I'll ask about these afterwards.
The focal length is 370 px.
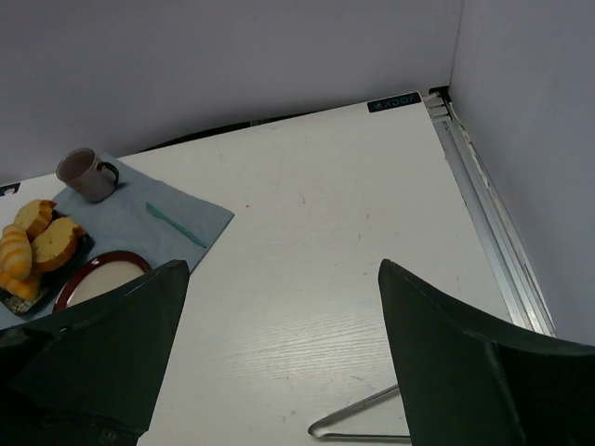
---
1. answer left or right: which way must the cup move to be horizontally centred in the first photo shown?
right
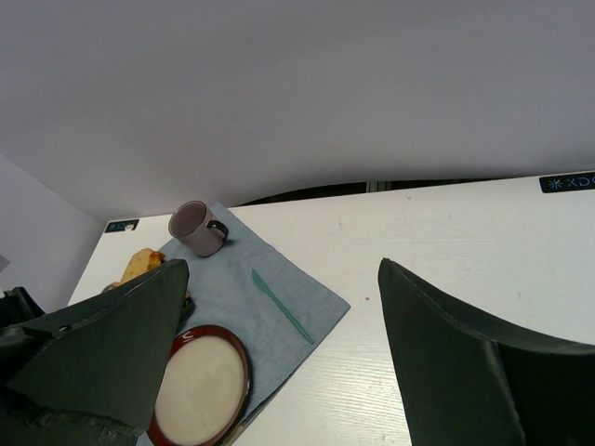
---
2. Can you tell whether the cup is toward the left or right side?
left
